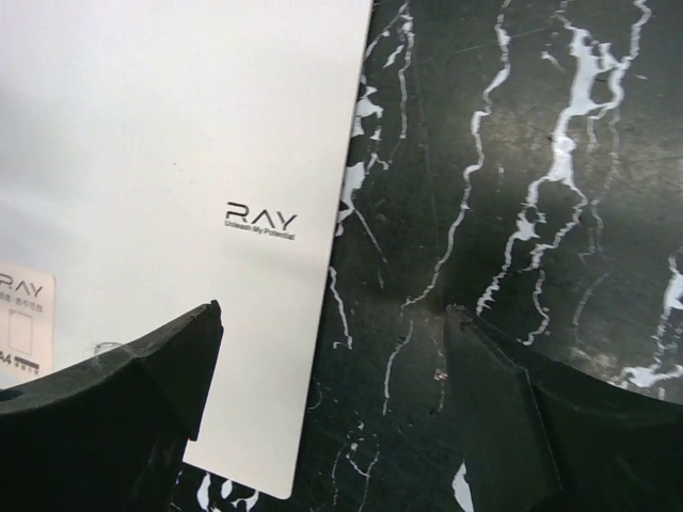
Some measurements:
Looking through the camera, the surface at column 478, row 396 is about 0.109 m away.
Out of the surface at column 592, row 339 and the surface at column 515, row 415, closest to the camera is the surface at column 515, row 415.
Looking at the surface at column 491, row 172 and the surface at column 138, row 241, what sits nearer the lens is the surface at column 491, row 172.
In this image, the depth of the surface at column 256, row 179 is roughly 0.245 m.
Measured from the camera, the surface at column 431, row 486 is 0.238 m away.
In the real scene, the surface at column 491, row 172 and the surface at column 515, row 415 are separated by 0.146 m, point to point.
